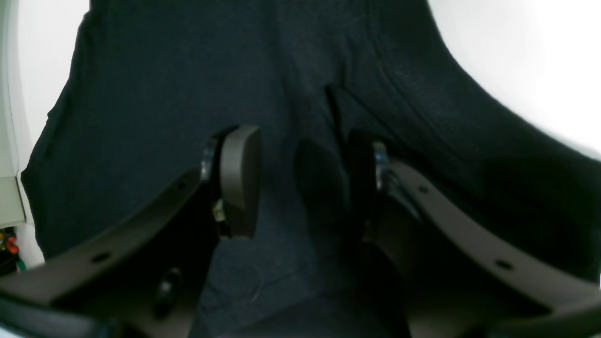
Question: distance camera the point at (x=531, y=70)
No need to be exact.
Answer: Around 10 cm.

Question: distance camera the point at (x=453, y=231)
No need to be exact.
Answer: Around 6 cm.

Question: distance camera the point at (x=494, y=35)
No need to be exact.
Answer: Around 10 cm.

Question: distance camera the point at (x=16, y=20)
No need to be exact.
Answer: Around 41 cm.

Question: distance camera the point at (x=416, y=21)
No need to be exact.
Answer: Around 12 cm.

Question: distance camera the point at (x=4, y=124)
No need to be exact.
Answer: Around 49 cm.

